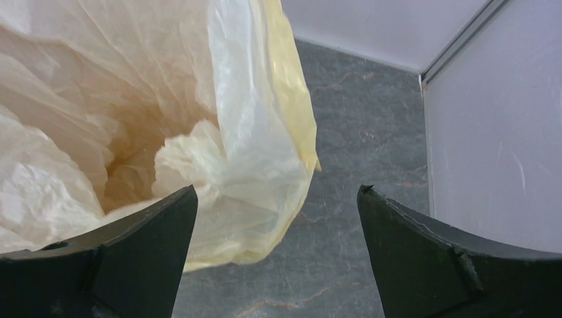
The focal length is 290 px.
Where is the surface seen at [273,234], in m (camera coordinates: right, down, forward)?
(-0.004, 0.053, 0.205)

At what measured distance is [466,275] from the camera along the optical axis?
0.063 metres

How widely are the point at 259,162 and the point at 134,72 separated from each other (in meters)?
0.220

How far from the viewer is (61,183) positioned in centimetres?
18.0

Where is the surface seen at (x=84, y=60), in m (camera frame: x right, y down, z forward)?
(-0.186, -0.095, 0.271)

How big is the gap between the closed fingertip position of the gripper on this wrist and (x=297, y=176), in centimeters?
3.3

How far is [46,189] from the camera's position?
0.175 meters

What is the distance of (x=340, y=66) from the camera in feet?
2.269

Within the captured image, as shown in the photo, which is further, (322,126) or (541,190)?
(322,126)

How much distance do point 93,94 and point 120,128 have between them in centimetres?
7.7

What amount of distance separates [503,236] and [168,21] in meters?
0.537

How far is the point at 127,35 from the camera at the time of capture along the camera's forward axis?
0.876ft

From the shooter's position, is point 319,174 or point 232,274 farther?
point 319,174

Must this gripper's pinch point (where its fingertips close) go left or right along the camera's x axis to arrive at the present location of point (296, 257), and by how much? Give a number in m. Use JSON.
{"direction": "right", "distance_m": 0.030}

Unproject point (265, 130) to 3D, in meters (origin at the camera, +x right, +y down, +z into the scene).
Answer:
(-0.008, -0.017, 0.164)

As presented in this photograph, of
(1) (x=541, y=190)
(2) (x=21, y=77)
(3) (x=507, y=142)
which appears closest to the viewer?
(2) (x=21, y=77)

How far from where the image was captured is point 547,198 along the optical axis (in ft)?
1.262

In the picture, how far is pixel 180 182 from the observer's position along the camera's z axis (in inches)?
9.30

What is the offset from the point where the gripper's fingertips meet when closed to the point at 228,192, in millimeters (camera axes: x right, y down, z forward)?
(-31, 4, 34)

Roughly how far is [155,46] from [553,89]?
0.538m

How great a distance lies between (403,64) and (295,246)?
1.796 feet

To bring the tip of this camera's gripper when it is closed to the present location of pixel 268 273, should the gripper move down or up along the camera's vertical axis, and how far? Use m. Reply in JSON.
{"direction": "down", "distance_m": 0.169}

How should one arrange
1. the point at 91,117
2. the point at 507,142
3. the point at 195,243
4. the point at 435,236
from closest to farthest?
the point at 435,236 → the point at 195,243 → the point at 91,117 → the point at 507,142

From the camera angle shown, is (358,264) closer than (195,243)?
No

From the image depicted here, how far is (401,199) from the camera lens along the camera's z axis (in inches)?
22.37

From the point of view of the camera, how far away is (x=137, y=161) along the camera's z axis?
456 millimetres

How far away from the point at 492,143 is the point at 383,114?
21.8cm
